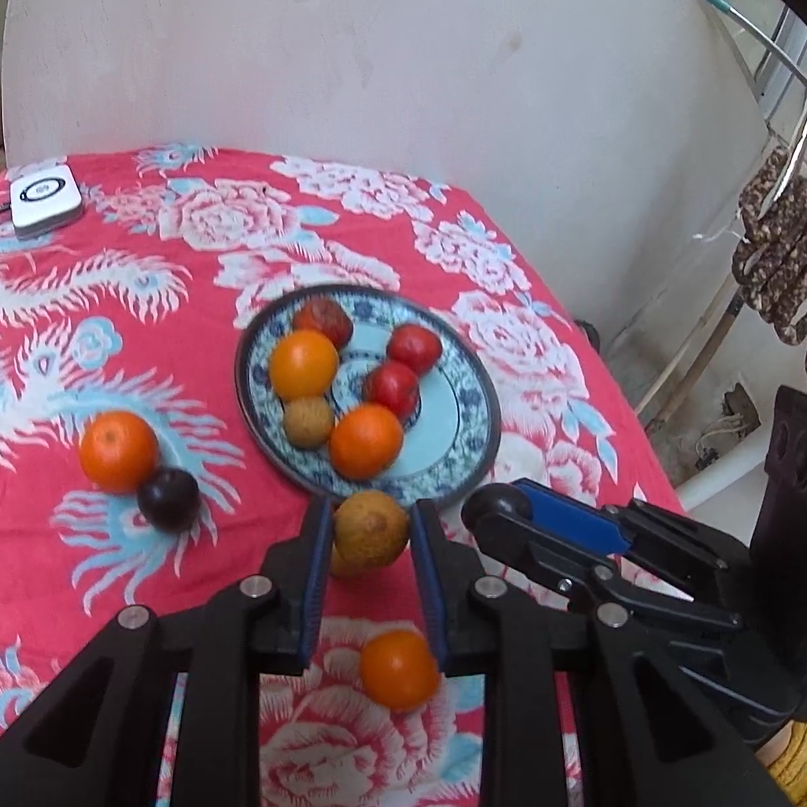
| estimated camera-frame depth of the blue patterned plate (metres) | 0.228 |
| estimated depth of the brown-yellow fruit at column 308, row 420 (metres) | 0.174 |
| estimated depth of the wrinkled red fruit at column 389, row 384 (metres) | 0.193 |
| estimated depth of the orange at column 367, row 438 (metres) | 0.167 |
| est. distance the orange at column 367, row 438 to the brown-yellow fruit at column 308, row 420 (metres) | 0.027 |
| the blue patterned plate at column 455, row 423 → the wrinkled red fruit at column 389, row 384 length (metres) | 0.057 |
